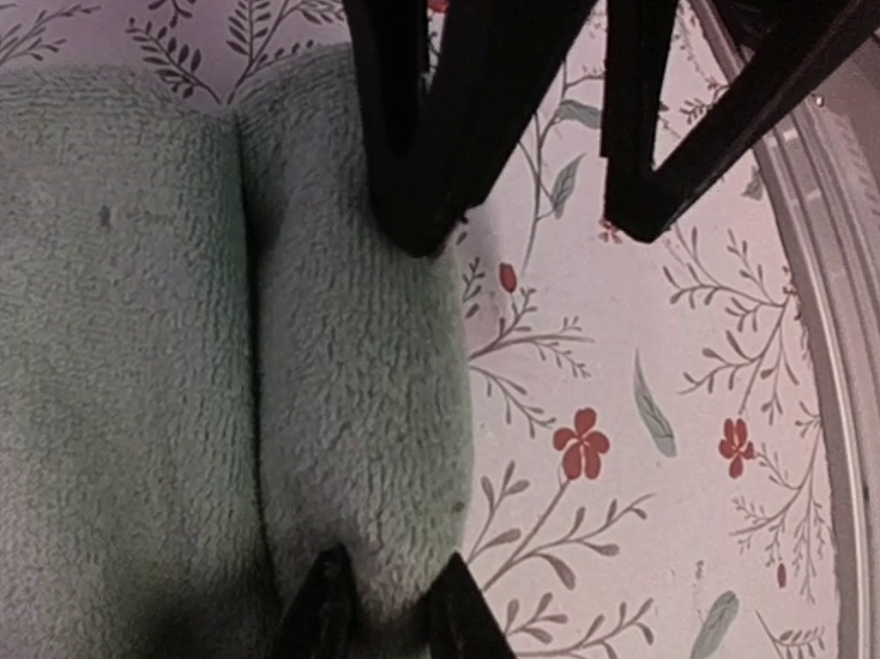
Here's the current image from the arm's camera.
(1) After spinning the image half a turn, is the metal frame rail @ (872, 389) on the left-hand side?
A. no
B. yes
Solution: B
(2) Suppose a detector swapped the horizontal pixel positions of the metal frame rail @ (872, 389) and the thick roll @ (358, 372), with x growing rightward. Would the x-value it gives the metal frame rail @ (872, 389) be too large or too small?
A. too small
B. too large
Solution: A
